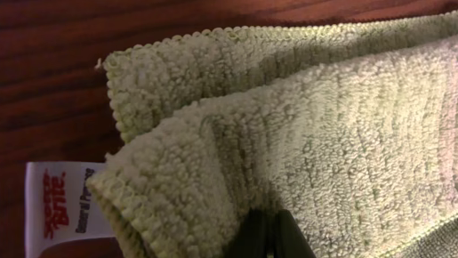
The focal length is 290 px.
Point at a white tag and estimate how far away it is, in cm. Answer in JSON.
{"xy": [65, 218], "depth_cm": 7.5}
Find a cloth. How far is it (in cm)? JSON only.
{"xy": [367, 125], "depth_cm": 10.7}
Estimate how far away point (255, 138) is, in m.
0.08
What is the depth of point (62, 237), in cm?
7.5
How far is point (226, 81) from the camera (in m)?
0.09
